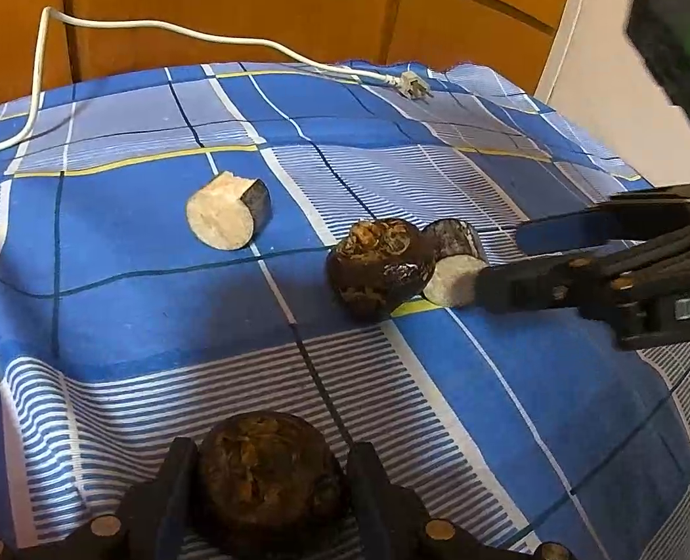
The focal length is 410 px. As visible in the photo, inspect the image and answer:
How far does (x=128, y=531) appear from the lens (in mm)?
61

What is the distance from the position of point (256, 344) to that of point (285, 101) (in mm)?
268

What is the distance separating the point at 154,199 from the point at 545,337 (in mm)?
223

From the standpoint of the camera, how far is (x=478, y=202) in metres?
0.29

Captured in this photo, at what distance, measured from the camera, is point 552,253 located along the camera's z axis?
199 millimetres

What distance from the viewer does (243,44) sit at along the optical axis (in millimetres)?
364

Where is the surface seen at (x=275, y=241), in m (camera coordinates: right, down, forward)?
(-0.034, -0.019, 0.199)

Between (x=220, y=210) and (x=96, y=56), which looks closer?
(x=220, y=210)

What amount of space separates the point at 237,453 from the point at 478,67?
67.4 centimetres

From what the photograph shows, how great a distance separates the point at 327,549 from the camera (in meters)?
0.10

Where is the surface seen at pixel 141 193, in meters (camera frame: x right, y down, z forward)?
(-0.111, -0.053, 0.203)

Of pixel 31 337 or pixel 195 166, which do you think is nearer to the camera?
pixel 31 337

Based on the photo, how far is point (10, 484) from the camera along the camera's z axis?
81mm

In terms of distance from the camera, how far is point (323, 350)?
15.6 cm

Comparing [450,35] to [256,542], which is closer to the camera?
[256,542]

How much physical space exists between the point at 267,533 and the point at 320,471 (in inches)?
0.86

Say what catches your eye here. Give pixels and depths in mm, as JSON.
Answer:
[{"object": "blue checked cloth", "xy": [117, 255], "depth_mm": 165}]

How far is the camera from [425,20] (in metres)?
0.49
